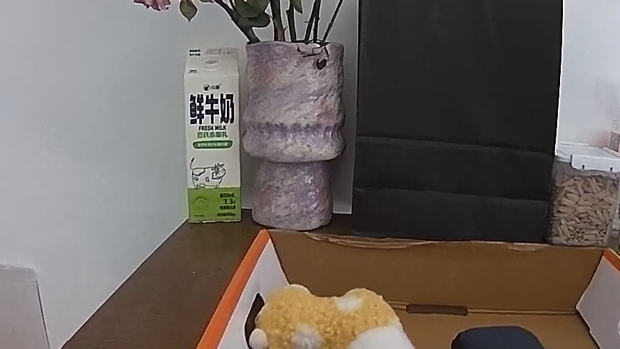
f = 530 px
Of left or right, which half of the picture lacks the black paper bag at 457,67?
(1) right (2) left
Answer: 2
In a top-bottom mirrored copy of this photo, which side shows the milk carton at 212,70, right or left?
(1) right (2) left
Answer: 2
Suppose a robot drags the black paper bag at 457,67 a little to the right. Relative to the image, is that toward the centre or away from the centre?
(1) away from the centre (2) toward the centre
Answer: 1
